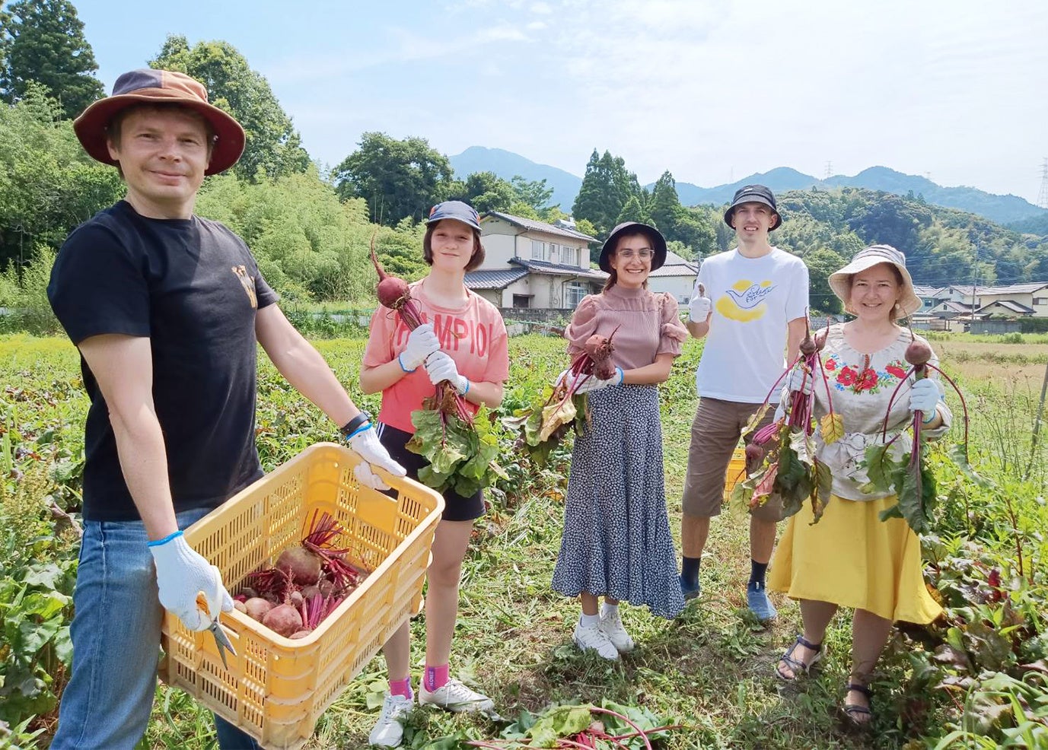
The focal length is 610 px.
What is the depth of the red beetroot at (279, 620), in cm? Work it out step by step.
Edges: (271, 609), (300, 629)
Actual span ≈ 9.2 cm
Apparent span = √((300 - 271)² + (629 - 609)²) = 35 px
Depth = focal length · actual span / apparent span = 610 · 9.2 / 35 = 160.3 cm
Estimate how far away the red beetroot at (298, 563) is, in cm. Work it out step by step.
Edges: (280, 554), (318, 579)
Actual span ≈ 13.7 cm
Apparent span = √((318 - 280)² + (579 - 554)²) = 45 px
Depth = focal length · actual span / apparent span = 610 · 13.7 / 45 = 185.7 cm
